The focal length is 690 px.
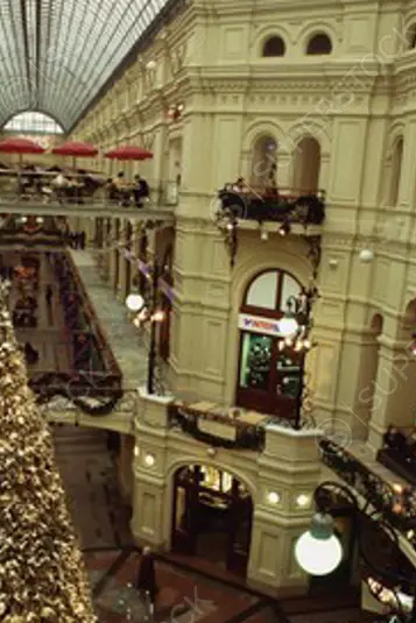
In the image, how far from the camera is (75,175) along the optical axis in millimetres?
32008

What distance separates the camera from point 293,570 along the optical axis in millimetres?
17803

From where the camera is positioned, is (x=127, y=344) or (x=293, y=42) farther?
(x=127, y=344)

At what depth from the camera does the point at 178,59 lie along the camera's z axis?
25.8 meters

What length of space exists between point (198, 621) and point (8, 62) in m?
66.7

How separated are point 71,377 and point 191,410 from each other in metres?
3.94

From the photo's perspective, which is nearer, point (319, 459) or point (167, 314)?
point (319, 459)

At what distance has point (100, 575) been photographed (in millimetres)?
18657

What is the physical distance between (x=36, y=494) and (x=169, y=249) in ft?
57.6

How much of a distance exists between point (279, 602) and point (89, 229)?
52222 mm

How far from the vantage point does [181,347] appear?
2191 centimetres

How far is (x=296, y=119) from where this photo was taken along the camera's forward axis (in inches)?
770

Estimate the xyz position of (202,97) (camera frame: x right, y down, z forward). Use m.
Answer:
(-0.16, -6.30, 20.90)

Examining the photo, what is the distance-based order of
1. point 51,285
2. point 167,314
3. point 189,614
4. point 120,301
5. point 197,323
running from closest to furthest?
point 189,614 < point 197,323 < point 167,314 < point 120,301 < point 51,285

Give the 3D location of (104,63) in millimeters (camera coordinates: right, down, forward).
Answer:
(-7487, -17883, 51511)

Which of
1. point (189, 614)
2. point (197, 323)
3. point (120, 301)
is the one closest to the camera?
point (189, 614)

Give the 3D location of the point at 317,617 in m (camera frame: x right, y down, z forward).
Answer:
(2.75, 7.70, 16.94)

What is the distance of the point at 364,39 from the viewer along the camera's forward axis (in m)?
18.4

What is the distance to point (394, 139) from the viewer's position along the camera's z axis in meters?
18.4

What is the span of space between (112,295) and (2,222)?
37070 mm

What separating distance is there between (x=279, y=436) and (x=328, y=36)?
1084 centimetres

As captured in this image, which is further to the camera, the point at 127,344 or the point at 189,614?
the point at 127,344

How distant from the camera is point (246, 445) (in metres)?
17.8
